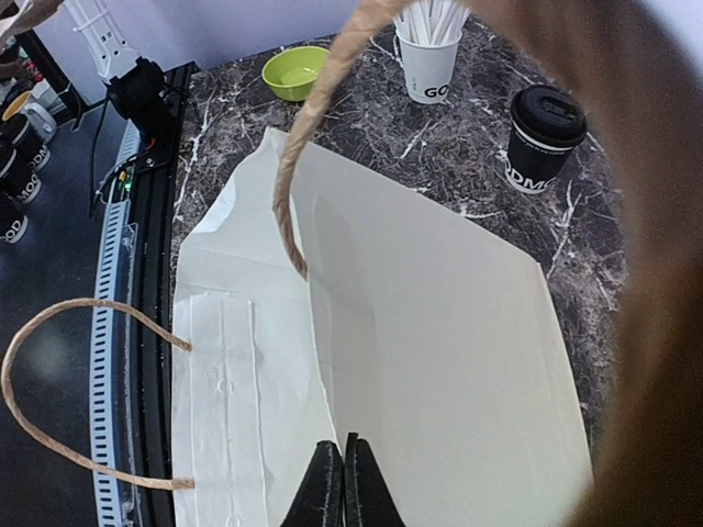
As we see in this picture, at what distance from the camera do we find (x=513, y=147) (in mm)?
382

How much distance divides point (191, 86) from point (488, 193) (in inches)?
22.39

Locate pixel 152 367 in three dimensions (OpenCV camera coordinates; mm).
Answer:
(-219, 119, 388)

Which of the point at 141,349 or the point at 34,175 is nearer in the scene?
the point at 141,349

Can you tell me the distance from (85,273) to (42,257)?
134mm

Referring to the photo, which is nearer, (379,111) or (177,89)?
(379,111)

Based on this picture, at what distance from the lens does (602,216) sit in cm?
39.5

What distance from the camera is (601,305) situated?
348 millimetres

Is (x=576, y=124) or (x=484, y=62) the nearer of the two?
(x=576, y=124)

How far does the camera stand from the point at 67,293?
17.73 inches

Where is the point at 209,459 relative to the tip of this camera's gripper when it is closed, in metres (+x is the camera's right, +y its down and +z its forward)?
(-0.133, 0.144, 0.234)

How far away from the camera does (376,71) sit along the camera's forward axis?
0.565 meters

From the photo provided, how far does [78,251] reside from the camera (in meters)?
0.483

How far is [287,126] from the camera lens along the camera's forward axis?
530mm

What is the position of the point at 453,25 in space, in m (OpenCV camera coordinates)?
(0.136, -0.291, 0.383)

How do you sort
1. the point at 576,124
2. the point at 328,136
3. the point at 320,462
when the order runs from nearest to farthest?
the point at 320,462 < the point at 576,124 < the point at 328,136

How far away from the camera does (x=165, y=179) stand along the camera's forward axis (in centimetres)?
51.8

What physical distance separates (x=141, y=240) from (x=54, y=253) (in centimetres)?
19.2

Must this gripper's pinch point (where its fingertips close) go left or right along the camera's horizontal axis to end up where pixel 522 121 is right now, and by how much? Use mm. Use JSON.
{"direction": "right", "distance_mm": 185}

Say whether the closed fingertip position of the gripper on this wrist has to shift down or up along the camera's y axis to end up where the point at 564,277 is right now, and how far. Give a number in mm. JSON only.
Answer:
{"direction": "up", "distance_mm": 38}

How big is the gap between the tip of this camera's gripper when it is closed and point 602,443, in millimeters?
349

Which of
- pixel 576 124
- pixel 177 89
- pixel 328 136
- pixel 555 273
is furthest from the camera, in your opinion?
pixel 177 89

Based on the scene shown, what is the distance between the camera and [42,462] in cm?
33.9

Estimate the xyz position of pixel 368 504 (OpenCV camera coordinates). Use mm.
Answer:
(5, 47, 63)

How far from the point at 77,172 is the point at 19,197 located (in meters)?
0.141

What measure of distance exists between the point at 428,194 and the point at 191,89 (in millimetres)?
496

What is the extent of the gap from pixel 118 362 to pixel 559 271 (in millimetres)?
529
